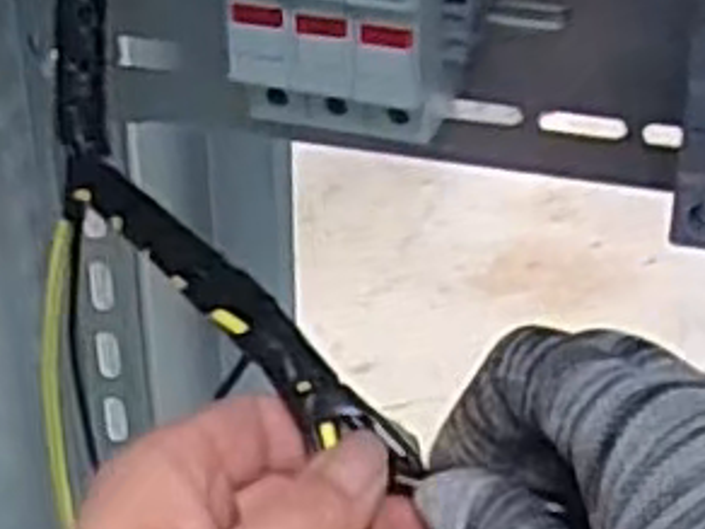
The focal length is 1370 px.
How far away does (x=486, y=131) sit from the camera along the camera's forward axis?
16.36 inches

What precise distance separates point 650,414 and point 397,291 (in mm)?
2082

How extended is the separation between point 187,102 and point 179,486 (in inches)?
7.19

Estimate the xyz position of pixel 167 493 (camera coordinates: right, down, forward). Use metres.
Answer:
(-0.042, 0.052, 0.310)

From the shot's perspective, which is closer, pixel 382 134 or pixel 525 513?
pixel 525 513

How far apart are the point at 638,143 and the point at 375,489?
0.14 meters

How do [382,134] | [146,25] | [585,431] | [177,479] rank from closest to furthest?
[585,431], [177,479], [382,134], [146,25]

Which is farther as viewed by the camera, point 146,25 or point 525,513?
point 146,25

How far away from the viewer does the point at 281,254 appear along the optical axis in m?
0.64

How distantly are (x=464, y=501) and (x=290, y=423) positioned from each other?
2.21 inches

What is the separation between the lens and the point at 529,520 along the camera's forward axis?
30.3 cm

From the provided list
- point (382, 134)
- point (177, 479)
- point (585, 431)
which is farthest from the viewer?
point (382, 134)

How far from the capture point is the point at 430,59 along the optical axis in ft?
1.23

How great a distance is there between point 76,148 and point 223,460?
10.7 centimetres

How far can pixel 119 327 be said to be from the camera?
509mm

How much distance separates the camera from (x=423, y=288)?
2.36 meters

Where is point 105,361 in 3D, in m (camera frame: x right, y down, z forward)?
(-0.094, 0.037, 0.520)

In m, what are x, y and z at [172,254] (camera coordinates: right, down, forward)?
(-0.048, -0.003, 0.367)

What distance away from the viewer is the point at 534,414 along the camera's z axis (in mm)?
297

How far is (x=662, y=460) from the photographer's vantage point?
0.27 m

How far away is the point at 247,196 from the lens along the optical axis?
64.9 cm

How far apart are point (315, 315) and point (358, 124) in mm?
2010

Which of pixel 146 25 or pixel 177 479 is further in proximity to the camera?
pixel 146 25
